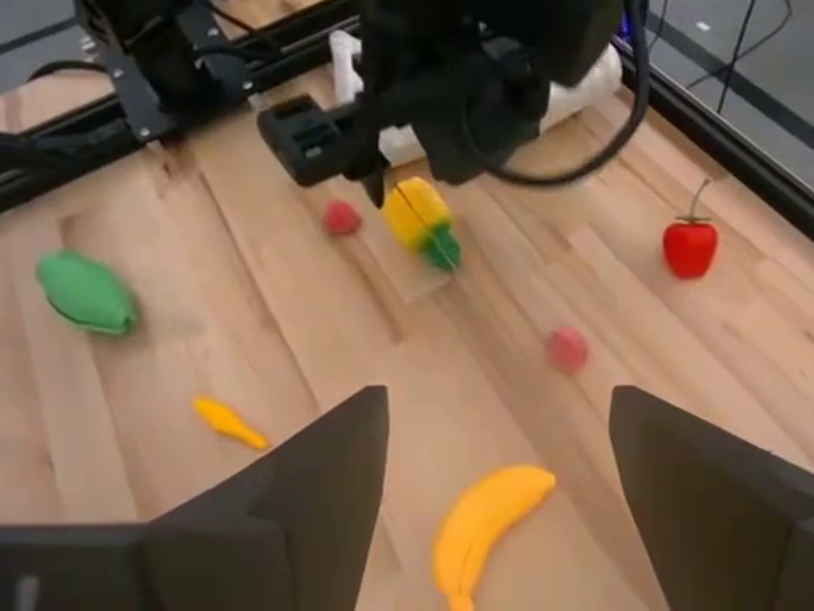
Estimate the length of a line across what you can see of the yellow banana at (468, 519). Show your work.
Real size ≈ 3.5 cm
Opposite edges: (450, 507), (500, 540)
Size in pixels = sqrt((500 - 450)^2 + (540 - 507)^2) = 60 px
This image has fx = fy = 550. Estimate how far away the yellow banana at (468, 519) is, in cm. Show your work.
Distance = focal length * real size / size in pixels = 550 * 3.5 / 60 = 32.1 cm
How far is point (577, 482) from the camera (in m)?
0.353
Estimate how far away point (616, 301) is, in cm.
41.5
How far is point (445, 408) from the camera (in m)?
0.386
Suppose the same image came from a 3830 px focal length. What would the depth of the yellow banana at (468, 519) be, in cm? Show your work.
Distance = focal length * real size / size in pixels = 3830 * 3.5 / 60 = 223.4 cm
